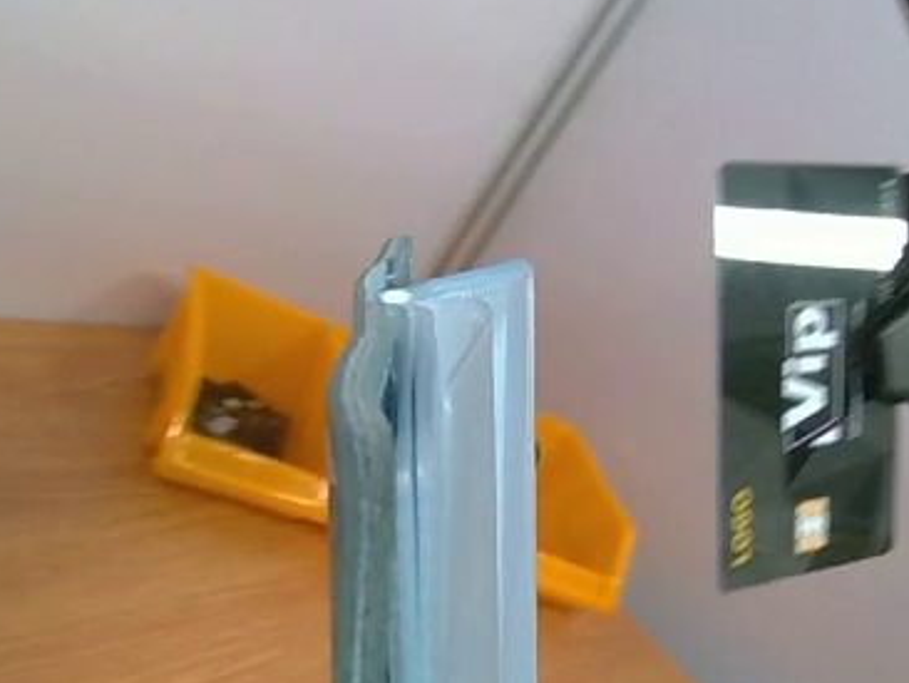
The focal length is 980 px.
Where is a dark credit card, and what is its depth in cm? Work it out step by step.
Pixel: (808, 239)
Edge pixels: (810, 165), (810, 569)
Size in pixels = 569 - 165 = 404 px
Physical size ≈ 8.4 cm
Depth = focal length · physical size / size in pixels = 980 · 8.4 / 404 = 20.4 cm
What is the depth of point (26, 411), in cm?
59.4
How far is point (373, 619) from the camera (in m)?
0.075
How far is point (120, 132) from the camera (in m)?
0.620
